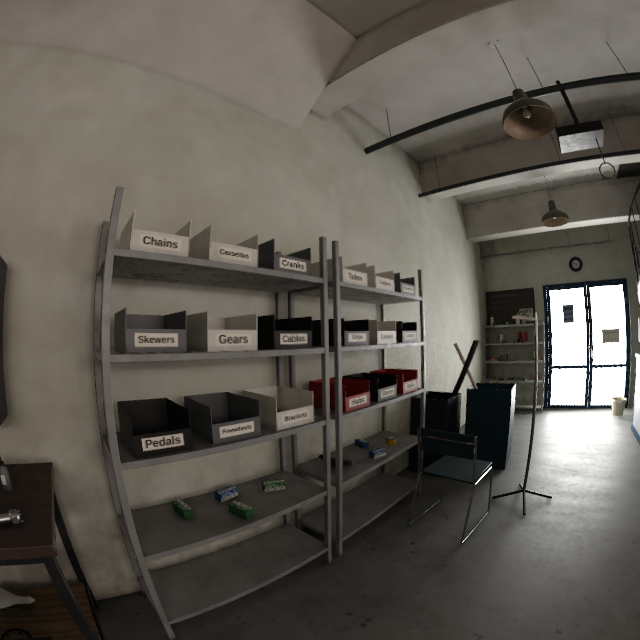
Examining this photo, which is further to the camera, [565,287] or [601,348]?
[601,348]

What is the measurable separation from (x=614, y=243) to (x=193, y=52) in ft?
20.542

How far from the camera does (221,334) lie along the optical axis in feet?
3.973

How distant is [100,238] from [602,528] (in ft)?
11.363

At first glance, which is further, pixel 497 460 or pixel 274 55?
pixel 497 460

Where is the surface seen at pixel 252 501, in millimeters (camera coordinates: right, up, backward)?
(-349, -939, -1406)

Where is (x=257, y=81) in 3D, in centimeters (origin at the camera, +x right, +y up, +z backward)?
(-42.6, 162.5, -166.9)

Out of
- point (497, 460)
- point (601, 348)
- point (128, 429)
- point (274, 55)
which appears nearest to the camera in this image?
point (128, 429)

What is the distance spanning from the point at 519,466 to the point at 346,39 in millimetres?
4166

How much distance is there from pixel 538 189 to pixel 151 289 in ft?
17.527

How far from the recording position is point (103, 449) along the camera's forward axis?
108.8 cm

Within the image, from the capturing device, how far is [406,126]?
9.358 ft

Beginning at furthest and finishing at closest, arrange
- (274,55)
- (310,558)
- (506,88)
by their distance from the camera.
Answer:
(506,88), (274,55), (310,558)

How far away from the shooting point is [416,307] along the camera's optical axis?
3236mm

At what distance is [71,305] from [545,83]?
3.875 meters

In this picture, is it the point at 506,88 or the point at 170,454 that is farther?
the point at 506,88

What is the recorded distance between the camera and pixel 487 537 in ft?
5.087

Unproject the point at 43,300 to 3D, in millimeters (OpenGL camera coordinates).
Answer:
(-1189, 84, -972)

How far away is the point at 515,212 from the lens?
13.691 feet

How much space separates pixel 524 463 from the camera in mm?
2575

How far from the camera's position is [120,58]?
1092 mm

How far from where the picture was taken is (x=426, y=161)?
355.3cm

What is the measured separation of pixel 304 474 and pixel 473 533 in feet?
4.216
